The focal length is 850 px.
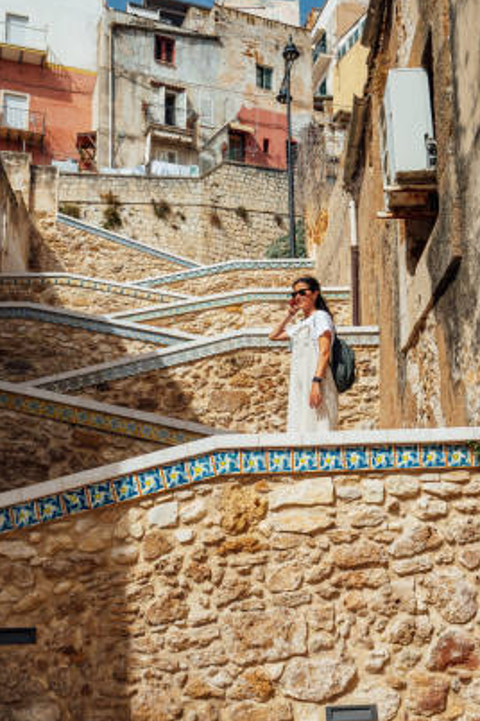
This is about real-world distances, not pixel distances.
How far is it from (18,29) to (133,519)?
36358 mm

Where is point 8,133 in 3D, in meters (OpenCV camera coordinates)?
(-9.36, -9.11, 34.77)

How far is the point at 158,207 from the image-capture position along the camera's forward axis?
1107 inches

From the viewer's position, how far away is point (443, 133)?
603 cm

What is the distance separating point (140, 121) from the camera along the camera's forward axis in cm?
3795

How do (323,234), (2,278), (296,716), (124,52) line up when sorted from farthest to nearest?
(124,52)
(323,234)
(2,278)
(296,716)

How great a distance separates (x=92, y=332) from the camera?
12.2 m

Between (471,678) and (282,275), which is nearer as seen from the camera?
(471,678)

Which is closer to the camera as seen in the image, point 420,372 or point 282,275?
point 420,372

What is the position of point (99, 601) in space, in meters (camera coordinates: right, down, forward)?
(-0.84, 1.44, 5.00)

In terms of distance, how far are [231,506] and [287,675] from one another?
1024 millimetres

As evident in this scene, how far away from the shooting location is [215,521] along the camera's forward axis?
16.6 feet

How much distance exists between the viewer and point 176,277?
18883 mm

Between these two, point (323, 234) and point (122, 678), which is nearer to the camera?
point (122, 678)

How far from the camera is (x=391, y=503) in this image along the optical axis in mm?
5048

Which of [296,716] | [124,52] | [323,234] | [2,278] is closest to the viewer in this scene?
[296,716]

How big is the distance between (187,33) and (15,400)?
116 ft

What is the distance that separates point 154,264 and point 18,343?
1145cm

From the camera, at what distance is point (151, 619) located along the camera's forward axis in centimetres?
496

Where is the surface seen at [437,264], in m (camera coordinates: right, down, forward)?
(1.39, -0.67, 6.08)

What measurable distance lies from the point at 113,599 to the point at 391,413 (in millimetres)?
4723

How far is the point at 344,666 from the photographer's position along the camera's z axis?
4855mm

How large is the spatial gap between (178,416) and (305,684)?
590 centimetres
